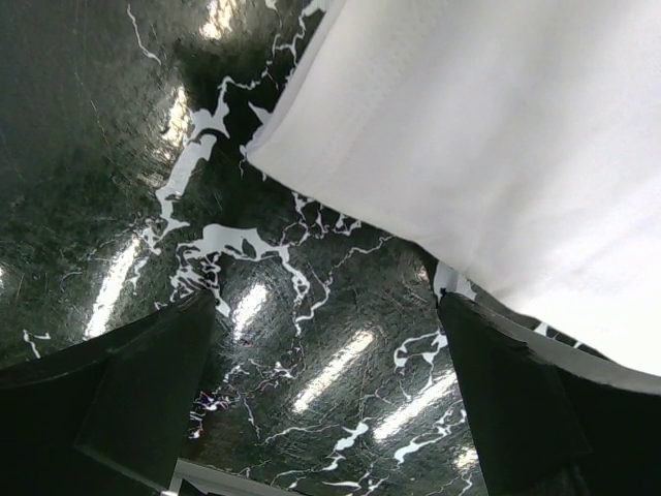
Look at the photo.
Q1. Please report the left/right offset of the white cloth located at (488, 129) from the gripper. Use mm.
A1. 45 millimetres to the right

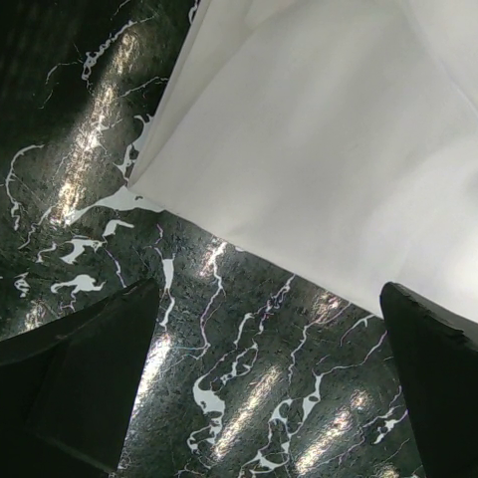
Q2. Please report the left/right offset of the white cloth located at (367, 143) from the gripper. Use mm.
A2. 40 millimetres to the right

